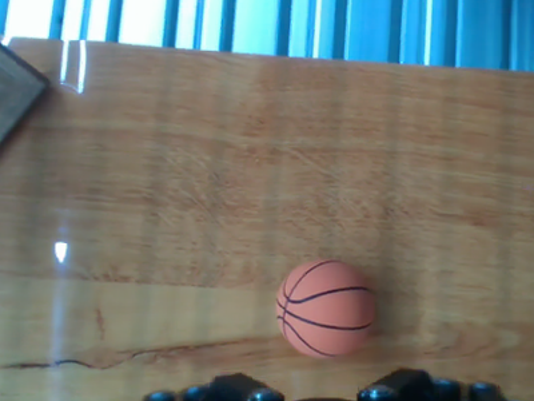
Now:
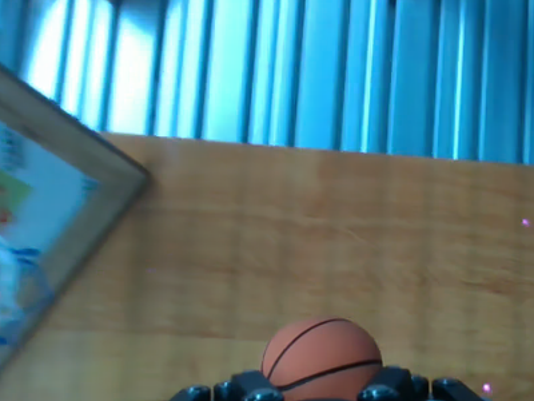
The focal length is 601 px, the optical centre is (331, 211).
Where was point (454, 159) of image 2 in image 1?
[425, 65]
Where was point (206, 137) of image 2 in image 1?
[121, 41]
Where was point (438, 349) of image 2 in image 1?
[405, 295]
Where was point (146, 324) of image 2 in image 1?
[43, 266]
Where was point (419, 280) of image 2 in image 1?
[382, 210]
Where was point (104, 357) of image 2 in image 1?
out of view
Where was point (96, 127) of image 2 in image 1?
out of view
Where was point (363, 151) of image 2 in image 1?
[314, 56]
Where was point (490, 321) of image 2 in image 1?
[470, 260]
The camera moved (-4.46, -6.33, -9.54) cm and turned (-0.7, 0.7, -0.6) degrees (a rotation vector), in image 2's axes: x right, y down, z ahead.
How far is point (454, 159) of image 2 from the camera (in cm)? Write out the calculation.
In image 1: (425, 65)
Lens distortion: small
Corrected for the turn = (425, 65) rotated by (0.7, -0.7, 0.6) degrees = (419, 58)
Parallax in y = 58 - 159 = -101 px
Pixels from centre = 58 - 211 = -153 px
Depth = (focal length × move down - pixels from centre × move ahead) / parallax = (601 × (-6.33) - (-153) × (-9.54)) / (-101) = (-3804.33 - 1459.62) / (-101) = -5263.95 / (-101) = 52.1 cm
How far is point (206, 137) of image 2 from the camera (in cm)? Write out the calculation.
In image 1: (121, 41)
Lens distortion: small
Corrected for the turn = (121, 41) rotated by (0.7, -0.7, 0.6) degrees = (114, 30)
Parallax in y = 30 - 137 = -107 px
Pixels from centre = 30 - 211 = -181 px
Depth = (focal length × move down - pixels from centre × move ahead) / parallax = (601 × (-6.33) - (-181) × (-9.54)) / (-107) = (-3804.33 - 1726.74) / (-107) = -5531.07 / (-107) = 51.7 cm
